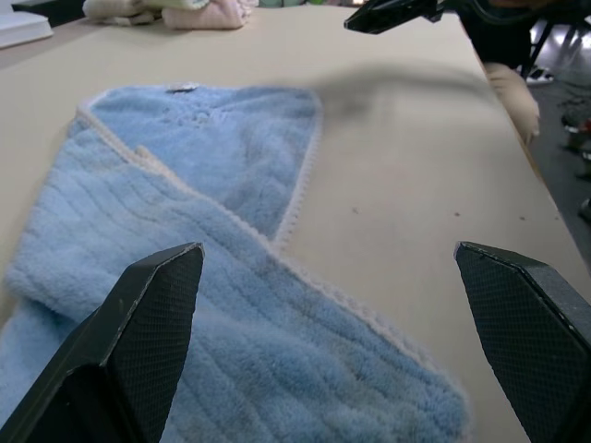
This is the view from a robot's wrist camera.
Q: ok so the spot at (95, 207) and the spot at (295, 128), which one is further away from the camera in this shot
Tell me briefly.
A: The spot at (295, 128) is farther.
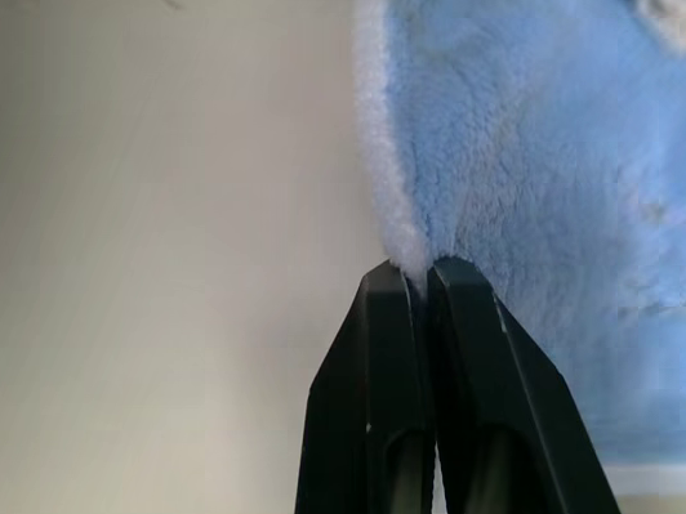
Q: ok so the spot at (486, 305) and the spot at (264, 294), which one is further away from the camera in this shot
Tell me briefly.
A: The spot at (264, 294) is farther.
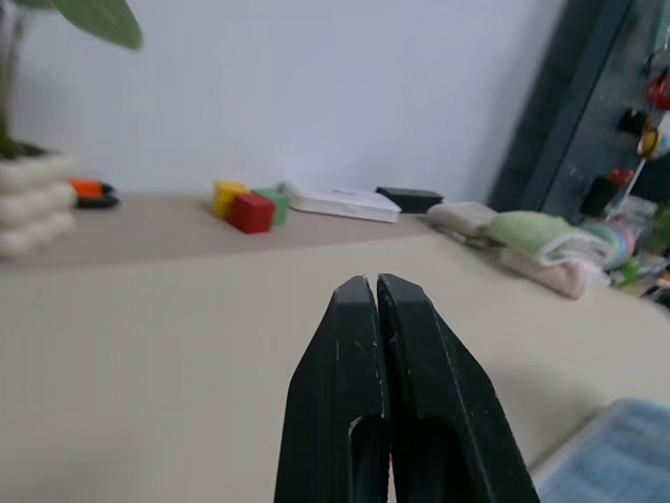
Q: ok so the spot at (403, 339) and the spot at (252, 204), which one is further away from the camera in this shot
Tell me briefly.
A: The spot at (252, 204) is farther.
